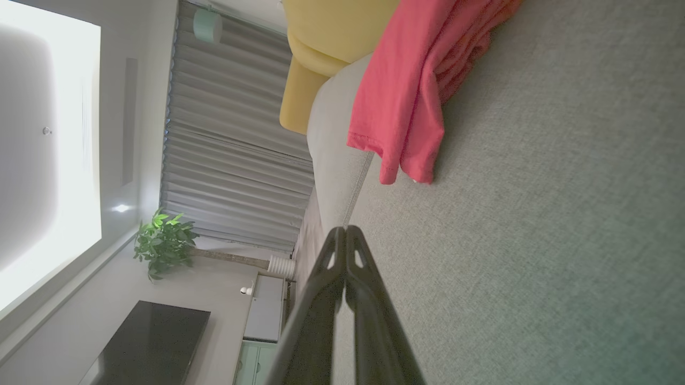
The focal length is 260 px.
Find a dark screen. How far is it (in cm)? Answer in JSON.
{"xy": [150, 347], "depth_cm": 226.7}
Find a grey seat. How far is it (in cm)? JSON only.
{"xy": [535, 240], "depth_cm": 12.9}
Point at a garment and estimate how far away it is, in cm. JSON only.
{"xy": [412, 91], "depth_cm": 19.4}
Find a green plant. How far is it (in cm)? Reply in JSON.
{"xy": [163, 243], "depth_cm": 311.7}
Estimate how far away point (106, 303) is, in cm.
259.0
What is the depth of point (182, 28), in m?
2.996
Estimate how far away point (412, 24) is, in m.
0.189
